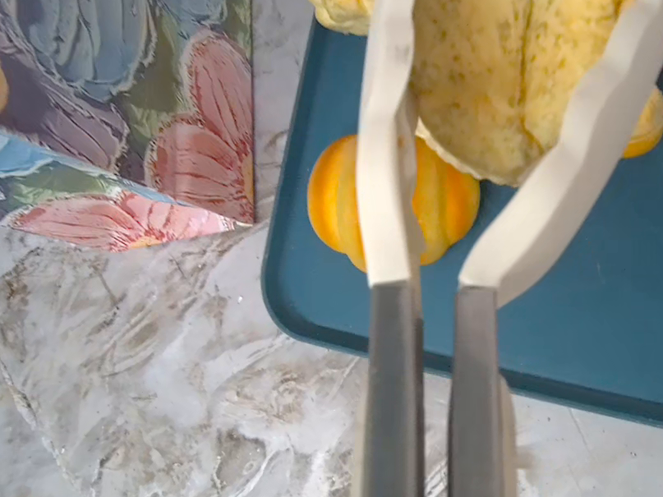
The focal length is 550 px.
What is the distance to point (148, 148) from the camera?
0.965 feet

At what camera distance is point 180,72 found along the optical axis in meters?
0.319

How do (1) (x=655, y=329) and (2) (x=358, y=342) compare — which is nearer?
(1) (x=655, y=329)

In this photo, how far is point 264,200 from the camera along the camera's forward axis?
354 mm

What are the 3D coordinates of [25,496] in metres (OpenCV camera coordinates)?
(-0.195, 0.155, 0.393)

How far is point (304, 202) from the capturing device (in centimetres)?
33.5

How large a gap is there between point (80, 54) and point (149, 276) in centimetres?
14.9

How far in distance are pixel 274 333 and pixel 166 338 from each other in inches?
3.02

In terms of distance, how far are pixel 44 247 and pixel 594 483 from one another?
383mm

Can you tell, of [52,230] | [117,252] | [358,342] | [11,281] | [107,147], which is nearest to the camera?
[107,147]

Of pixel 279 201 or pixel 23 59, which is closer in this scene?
pixel 23 59

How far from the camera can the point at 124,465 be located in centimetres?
36.2

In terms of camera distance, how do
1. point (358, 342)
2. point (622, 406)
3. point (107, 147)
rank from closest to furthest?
point (622, 406) < point (107, 147) < point (358, 342)

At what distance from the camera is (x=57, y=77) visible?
0.838 ft

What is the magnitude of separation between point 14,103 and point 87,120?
0.030 meters

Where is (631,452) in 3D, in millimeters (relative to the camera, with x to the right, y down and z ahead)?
(140, 89, 231)

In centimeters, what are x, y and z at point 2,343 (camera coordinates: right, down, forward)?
(-22.1, 6.5, 42.9)

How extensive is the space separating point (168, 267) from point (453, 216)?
0.647ft

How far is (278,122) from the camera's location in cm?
36.1

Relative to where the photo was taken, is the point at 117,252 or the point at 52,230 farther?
the point at 117,252

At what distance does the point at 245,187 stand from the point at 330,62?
0.086 meters

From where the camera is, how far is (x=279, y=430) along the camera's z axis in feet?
1.043

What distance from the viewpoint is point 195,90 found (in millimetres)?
329
